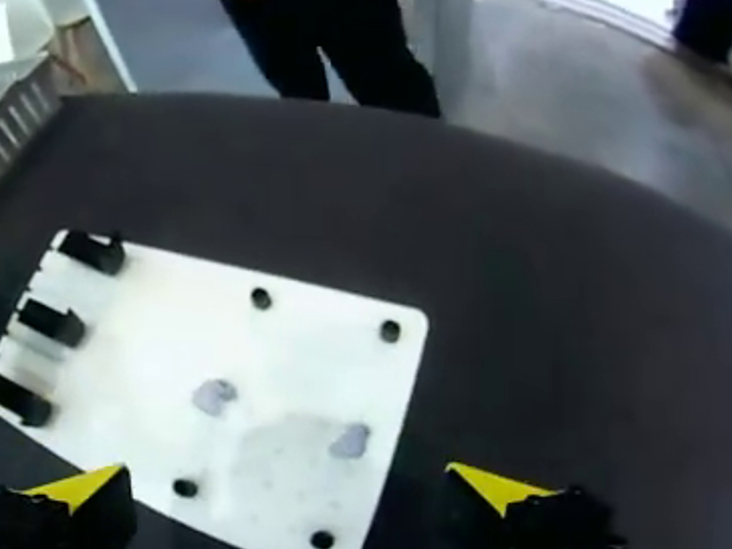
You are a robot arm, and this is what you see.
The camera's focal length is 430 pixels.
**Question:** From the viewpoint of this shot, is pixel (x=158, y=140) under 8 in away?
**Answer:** no

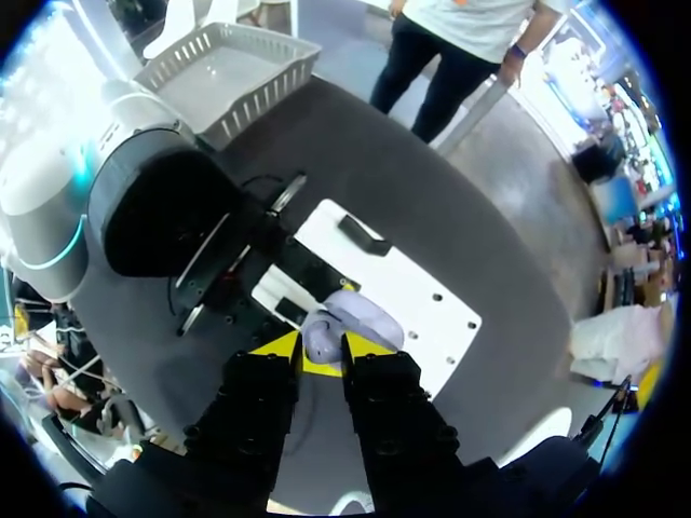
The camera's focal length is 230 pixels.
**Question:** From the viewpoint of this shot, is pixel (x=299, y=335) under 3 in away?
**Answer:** no

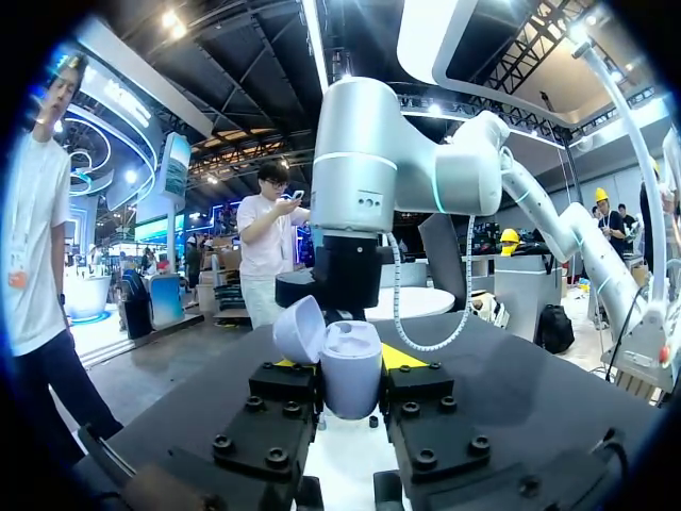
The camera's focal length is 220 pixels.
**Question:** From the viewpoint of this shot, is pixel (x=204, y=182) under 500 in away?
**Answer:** yes

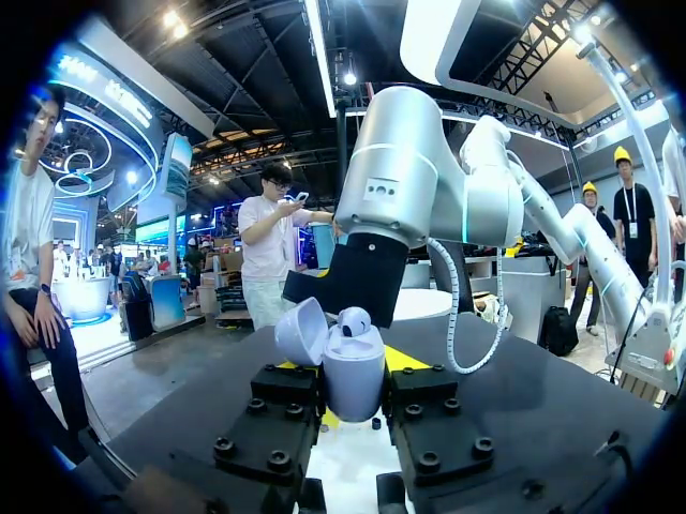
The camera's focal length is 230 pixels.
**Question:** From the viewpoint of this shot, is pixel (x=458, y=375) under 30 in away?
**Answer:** yes

